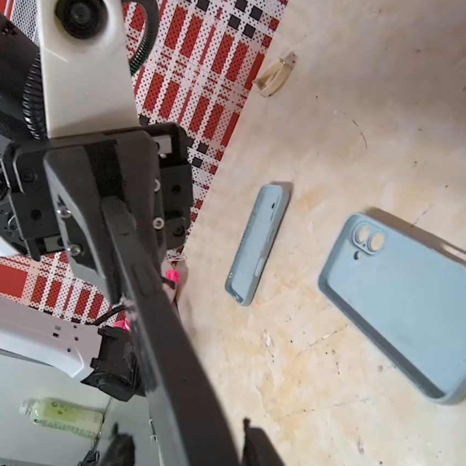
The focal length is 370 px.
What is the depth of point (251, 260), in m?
0.491
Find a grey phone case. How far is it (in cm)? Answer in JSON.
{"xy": [439, 316], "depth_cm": 23.3}
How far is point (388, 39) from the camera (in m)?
0.361
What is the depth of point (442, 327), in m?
0.228
